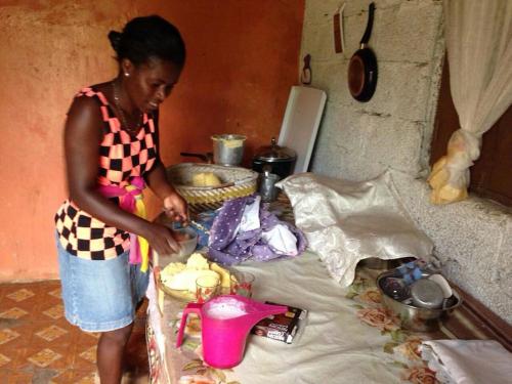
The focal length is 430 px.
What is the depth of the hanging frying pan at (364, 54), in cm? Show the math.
Edges: (369, 3), (369, 100)
Real size: about 38.9 cm
Apparent size = 100 - 3 = 97 px
Depth = focal length * real size / apparent size = 430 * 38.9 / 97 = 172.4 cm
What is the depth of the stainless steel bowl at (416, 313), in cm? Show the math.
Edges: (381, 301), (460, 301)
Real size: about 19.1 cm
Apparent size = 460 - 381 = 79 px
Depth = focal length * real size / apparent size = 430 * 19.1 / 79 = 104.0 cm
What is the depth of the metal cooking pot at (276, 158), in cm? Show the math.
Edges: (254, 153), (295, 165)
Real size: about 20.3 cm
Apparent size = sqrt((295 - 254)^2 + (165 - 153)^2) = 43 px
Depth = focal length * real size / apparent size = 430 * 20.3 / 43 = 203.0 cm
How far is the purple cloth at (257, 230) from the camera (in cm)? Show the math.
Edges: (207, 241), (306, 241)
Real size: about 32.4 cm
Apparent size = 306 - 207 = 99 px
Depth = focal length * real size / apparent size = 430 * 32.4 / 99 = 140.7 cm
